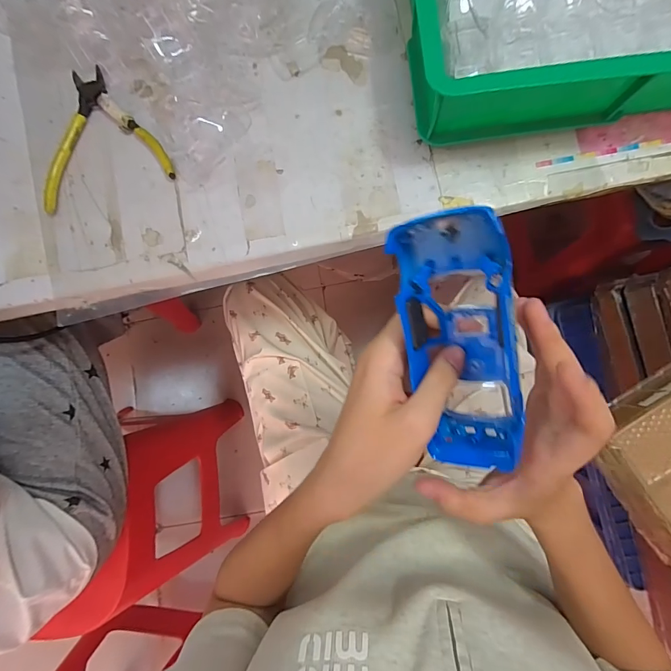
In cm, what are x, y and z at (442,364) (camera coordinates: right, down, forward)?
(5.9, 1.6, 20.7)

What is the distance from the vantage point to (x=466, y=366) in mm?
216

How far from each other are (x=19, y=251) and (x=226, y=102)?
259mm

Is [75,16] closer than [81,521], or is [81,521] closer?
[75,16]

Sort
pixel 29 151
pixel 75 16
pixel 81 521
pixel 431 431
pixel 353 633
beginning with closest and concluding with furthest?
pixel 431 431, pixel 353 633, pixel 75 16, pixel 29 151, pixel 81 521

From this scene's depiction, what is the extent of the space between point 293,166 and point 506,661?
1.371 feet

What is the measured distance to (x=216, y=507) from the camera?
859 millimetres

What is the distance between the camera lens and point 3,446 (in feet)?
1.542

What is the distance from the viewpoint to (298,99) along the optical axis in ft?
1.232

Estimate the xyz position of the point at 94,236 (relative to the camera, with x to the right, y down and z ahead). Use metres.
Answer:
(-0.242, -0.100, 0.377)

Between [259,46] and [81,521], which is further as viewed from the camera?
[81,521]

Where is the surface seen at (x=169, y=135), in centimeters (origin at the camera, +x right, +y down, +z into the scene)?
(-16.2, -19.6, 36.8)

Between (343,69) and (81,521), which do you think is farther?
(81,521)

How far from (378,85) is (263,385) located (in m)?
0.388

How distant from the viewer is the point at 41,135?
0.395 m

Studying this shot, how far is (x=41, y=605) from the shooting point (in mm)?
443

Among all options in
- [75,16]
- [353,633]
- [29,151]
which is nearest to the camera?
[353,633]

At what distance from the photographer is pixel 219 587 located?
322 millimetres

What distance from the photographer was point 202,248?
0.369m

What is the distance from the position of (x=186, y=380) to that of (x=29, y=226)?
0.803 meters

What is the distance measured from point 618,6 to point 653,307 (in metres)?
0.425

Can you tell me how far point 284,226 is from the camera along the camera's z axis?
0.366 m

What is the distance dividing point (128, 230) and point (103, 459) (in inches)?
13.65
